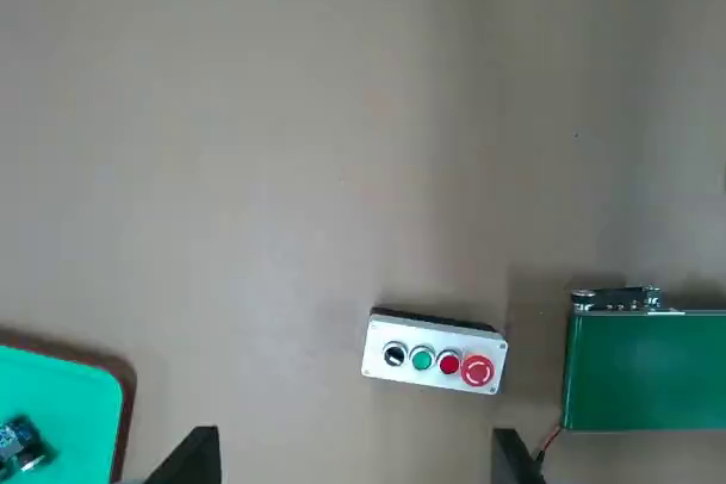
What side-to-side motion aligns the claw with the box at pixel 434,357, in m? right by 0.062
would 0.9 m of forward travel leave the gripper short of the box at pixel 434,357 No.
